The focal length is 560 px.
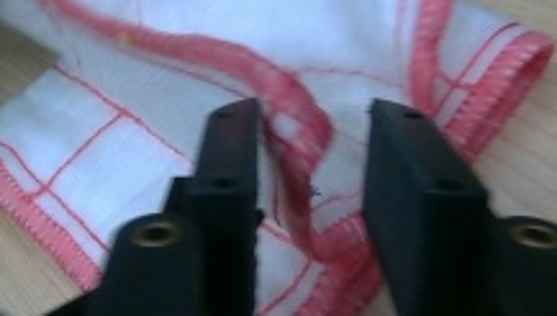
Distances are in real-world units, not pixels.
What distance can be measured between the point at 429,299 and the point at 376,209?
0.021 m

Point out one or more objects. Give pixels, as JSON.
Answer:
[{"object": "hem", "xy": [293, 114]}]

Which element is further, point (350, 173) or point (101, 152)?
point (101, 152)

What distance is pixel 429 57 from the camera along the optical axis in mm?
153

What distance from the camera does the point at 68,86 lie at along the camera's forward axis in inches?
7.56

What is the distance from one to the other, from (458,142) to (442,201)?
0.250ft

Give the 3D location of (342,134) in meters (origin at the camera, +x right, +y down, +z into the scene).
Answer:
(0.016, -0.006, 0.142)

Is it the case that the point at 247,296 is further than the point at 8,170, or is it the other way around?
the point at 8,170

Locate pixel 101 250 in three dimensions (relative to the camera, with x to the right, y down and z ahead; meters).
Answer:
(-0.050, 0.026, 0.158)

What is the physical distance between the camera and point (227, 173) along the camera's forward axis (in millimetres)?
77

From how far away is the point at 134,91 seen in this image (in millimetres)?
180

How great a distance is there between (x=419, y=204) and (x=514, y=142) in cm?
9.7

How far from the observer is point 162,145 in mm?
166

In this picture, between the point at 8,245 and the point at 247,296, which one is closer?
the point at 247,296

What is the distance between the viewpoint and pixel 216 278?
0.074m

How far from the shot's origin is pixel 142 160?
0.162 metres

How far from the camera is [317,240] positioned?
11.8 centimetres

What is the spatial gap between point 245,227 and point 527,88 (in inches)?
4.77
